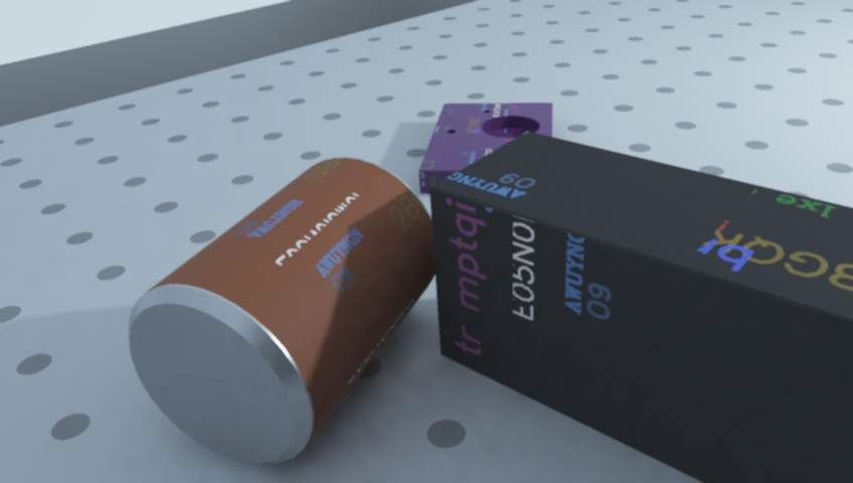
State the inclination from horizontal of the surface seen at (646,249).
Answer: 2°
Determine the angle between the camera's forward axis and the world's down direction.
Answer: 60°
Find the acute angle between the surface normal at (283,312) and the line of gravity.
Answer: 41°
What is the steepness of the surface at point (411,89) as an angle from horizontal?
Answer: 0°
